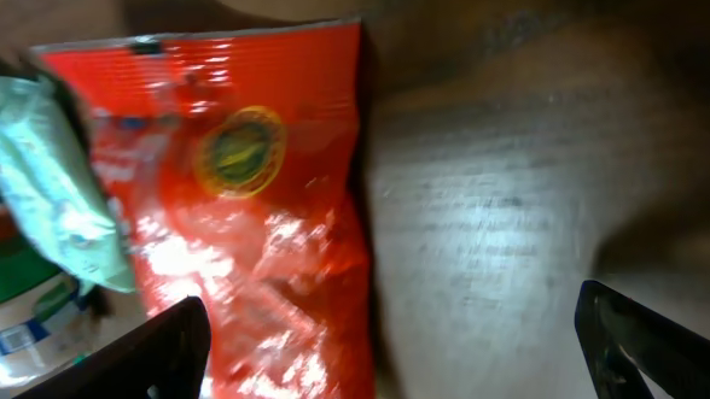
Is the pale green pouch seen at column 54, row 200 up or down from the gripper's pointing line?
Move down.
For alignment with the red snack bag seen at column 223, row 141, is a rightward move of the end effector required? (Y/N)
N.
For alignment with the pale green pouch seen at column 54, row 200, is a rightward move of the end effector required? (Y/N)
N.
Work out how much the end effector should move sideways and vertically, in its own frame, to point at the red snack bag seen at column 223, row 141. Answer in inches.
Move 1.9 inches to the left and 1.3 inches up.
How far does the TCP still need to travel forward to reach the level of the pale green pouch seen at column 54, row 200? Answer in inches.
4.4 inches along the approach axis.
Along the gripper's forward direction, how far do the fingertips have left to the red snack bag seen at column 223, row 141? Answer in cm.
Estimated 4.0 centimeters.
